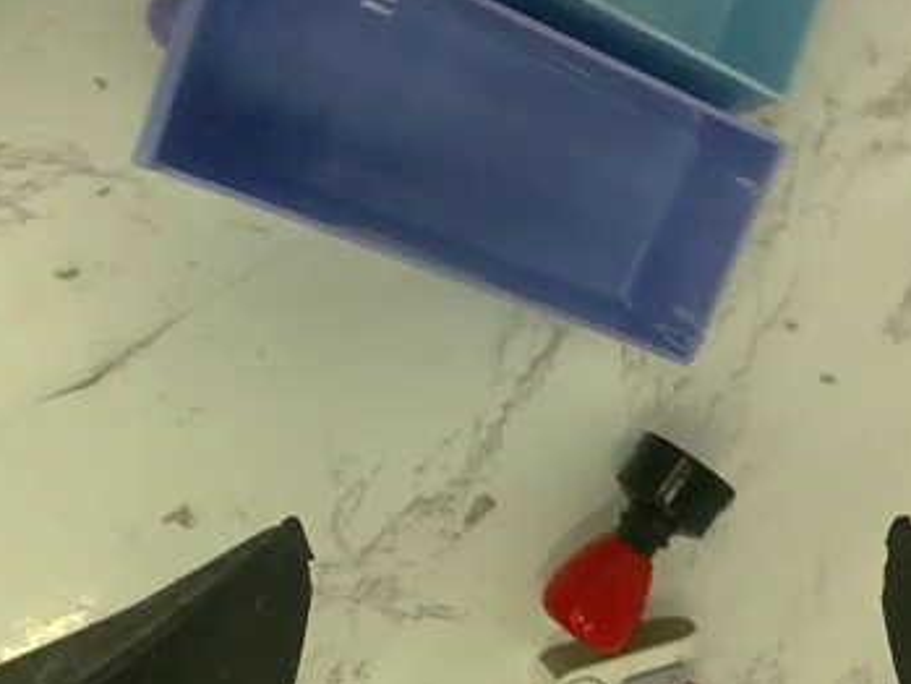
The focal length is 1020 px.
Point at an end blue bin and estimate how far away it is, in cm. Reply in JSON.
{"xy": [345, 92], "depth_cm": 33.6}
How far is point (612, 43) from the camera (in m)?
0.309
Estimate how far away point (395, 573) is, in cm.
36.2
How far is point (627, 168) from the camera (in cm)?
37.5
